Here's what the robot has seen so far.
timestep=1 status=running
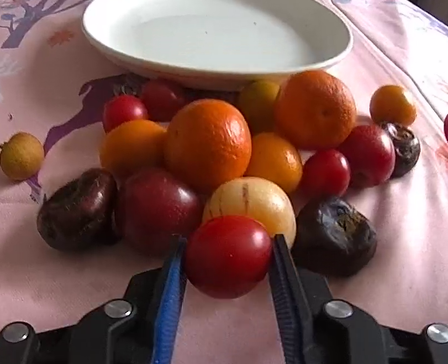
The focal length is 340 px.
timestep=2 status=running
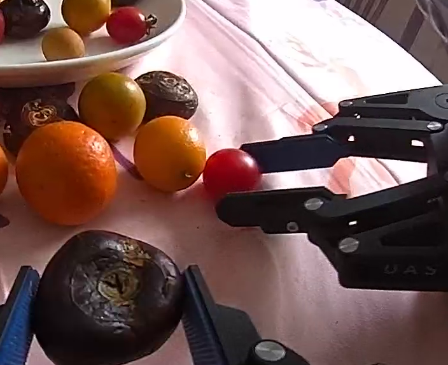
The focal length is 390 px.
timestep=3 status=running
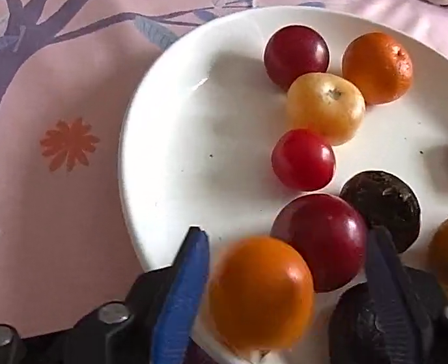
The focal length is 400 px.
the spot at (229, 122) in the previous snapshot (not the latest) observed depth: 25.9 cm.
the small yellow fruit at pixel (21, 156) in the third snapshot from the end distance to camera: 17.3 cm.
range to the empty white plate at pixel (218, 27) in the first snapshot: 32.7 cm.
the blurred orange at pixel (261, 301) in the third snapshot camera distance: 12.6 cm.
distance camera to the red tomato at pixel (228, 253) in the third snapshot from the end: 10.4 cm.
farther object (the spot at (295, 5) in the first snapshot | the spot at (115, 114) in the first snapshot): The spot at (295, 5) in the first snapshot.
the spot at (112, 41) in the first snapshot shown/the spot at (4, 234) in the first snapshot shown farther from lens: The spot at (112, 41) in the first snapshot shown.
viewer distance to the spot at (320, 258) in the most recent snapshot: 15.0 cm.
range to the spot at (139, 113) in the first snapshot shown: 20.1 cm.
